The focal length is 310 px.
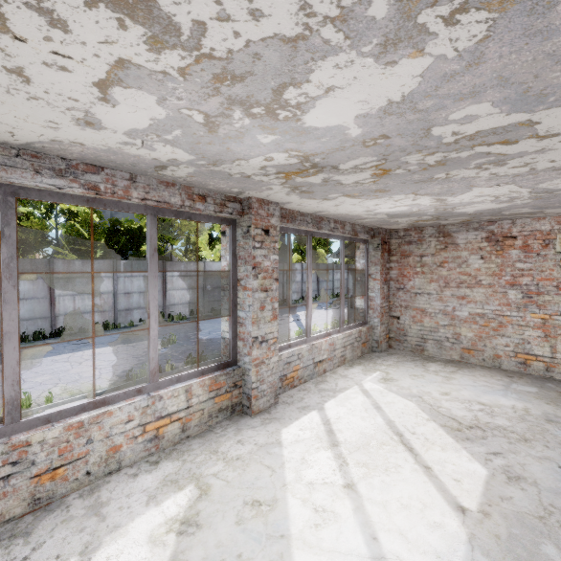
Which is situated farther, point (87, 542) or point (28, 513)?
point (28, 513)

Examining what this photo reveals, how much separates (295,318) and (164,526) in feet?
57.5

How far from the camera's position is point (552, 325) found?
6.16 metres

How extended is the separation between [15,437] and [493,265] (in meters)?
8.25

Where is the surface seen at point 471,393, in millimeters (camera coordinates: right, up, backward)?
(3309, -1962, -5389)

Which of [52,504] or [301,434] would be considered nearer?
[52,504]

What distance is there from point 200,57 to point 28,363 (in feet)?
42.9

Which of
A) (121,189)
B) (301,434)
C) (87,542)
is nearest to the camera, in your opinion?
(87,542)

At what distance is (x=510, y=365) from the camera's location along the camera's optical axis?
663 cm

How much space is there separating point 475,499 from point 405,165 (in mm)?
3271

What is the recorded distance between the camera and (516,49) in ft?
4.64

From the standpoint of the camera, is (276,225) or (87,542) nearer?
(87,542)

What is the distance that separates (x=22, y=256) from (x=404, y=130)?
67.0ft

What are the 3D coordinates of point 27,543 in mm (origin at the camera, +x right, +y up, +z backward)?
(-2006, -2079, -2435)

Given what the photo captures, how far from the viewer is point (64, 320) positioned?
602 inches

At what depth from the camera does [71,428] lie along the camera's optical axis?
2.94 meters

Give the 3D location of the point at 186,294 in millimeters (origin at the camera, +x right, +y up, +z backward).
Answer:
(-6281, -907, -20313)

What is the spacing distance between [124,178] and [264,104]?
80.7 inches

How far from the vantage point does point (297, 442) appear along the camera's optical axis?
3.86m

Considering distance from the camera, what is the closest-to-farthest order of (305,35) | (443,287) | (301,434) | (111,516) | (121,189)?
(305,35) < (111,516) < (121,189) < (301,434) < (443,287)

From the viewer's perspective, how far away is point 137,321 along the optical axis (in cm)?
1803

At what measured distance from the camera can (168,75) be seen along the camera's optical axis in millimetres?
1592

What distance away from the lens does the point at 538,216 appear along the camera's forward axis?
616cm
